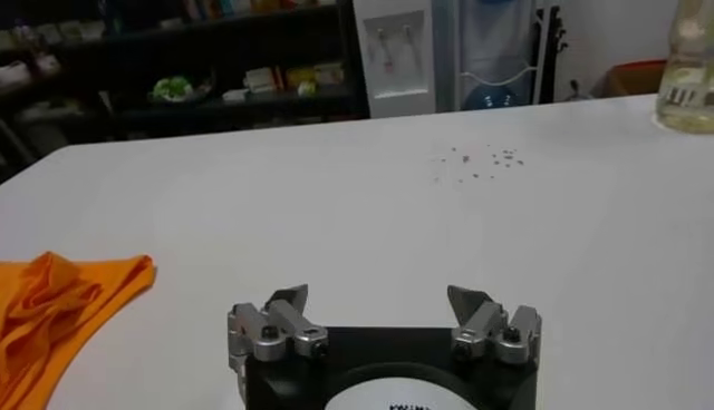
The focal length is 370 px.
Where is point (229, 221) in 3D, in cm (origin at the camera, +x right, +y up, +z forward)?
(-17.2, -1.9, 47.6)

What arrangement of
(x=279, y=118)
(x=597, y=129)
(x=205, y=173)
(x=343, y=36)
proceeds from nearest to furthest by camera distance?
(x=597, y=129) < (x=205, y=173) < (x=343, y=36) < (x=279, y=118)

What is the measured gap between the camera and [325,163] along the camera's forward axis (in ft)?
1.82

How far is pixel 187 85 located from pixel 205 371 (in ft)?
6.12

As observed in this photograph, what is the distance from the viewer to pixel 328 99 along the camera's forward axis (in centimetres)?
174.1

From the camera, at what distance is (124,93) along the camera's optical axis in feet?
6.92

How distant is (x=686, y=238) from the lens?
1.090 feet

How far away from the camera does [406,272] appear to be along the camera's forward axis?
358 mm

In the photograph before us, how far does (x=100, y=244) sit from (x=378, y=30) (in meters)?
1.31

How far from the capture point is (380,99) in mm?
1635

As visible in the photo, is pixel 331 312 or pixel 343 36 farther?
pixel 343 36

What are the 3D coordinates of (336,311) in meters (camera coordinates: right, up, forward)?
(-0.023, -0.096, 0.335)

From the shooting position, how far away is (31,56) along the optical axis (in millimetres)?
1715

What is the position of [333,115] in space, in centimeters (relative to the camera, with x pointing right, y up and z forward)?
(-15.9, 51.5, 206.2)

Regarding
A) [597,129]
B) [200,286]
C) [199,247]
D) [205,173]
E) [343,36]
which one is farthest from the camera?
[343,36]

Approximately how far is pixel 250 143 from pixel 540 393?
570 mm

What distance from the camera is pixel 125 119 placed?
78.10 inches

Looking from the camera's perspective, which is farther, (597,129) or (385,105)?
(385,105)

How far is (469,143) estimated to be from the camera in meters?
0.53

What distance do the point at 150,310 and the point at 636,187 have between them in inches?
21.11

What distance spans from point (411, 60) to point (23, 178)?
133.0cm

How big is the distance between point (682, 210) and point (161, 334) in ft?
1.73

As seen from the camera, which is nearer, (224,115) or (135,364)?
(135,364)
